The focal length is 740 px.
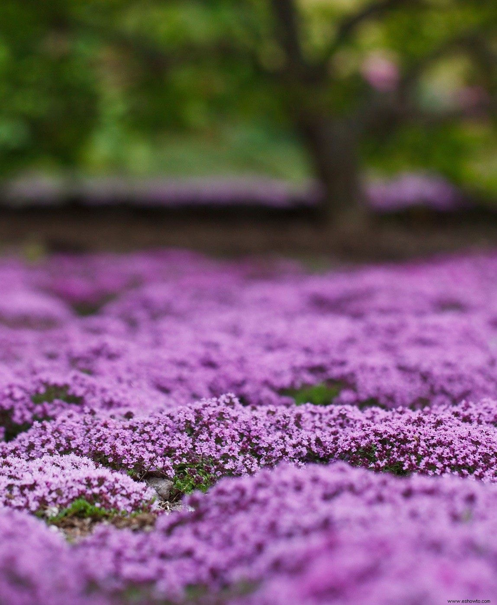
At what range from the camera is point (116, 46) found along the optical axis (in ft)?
54.6

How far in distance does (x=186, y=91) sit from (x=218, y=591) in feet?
47.6

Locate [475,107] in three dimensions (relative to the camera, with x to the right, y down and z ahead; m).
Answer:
(5.39, -4.62, 17.58)

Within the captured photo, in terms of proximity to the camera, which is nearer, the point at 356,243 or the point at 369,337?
the point at 369,337

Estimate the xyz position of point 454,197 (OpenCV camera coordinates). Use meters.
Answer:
(6.45, -3.28, 23.16)

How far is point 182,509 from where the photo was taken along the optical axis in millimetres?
4641

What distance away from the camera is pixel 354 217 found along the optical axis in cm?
1683

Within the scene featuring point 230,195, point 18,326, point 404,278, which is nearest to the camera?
point 18,326

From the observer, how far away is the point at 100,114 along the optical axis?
16.4 meters

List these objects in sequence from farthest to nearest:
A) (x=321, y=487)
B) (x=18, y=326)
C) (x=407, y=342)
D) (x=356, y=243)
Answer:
(x=356, y=243)
(x=18, y=326)
(x=407, y=342)
(x=321, y=487)

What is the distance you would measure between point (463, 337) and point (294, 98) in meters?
8.78

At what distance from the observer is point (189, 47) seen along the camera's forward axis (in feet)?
53.3

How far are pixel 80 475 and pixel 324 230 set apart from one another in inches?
507

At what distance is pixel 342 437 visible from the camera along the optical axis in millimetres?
4820

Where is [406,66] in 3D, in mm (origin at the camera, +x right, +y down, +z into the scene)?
(3777, -5637, 17672)

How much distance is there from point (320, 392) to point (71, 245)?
10.5 meters

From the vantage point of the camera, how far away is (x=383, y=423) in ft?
16.5

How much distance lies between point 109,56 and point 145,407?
47.0 feet

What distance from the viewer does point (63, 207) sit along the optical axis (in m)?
21.1

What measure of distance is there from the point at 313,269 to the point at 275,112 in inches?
166

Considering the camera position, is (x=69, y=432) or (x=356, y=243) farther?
(x=356, y=243)

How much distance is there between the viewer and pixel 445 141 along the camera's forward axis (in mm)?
18047
